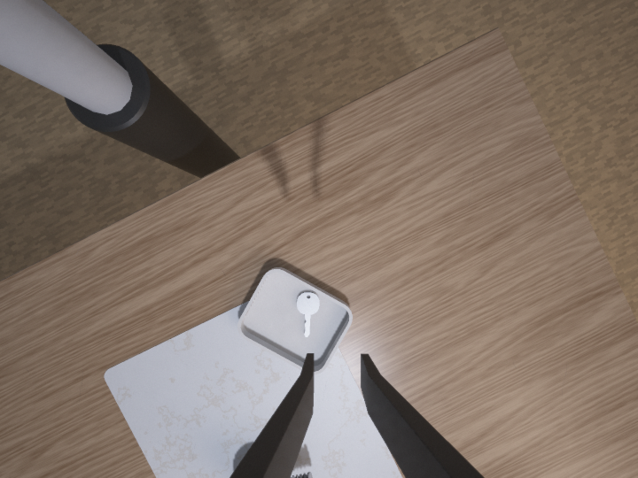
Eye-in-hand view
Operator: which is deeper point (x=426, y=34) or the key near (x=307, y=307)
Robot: Point (x=426, y=34)
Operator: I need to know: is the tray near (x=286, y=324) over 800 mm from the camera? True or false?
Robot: False
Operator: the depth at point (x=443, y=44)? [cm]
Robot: 115.3 cm
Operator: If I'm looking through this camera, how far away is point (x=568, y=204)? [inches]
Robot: 12.4 in
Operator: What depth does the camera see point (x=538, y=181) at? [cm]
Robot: 31.4 cm
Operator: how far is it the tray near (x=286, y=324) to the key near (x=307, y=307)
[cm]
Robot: 3.1 cm
